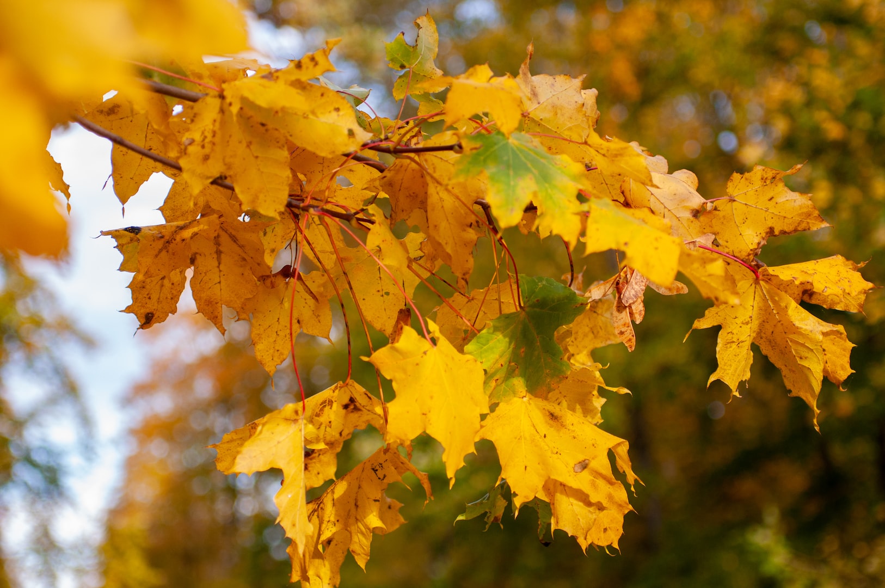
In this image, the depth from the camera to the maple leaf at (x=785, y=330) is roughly sixty-five centimetres.
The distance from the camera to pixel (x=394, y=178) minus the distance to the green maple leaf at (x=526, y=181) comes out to eleven centimetres.
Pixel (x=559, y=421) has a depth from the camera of fifty-nine centimetres.
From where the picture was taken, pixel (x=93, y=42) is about thirty centimetres away.
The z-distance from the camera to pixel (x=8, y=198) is thirty-one centimetres.
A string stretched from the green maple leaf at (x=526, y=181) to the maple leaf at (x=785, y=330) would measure twenty-seven centimetres.
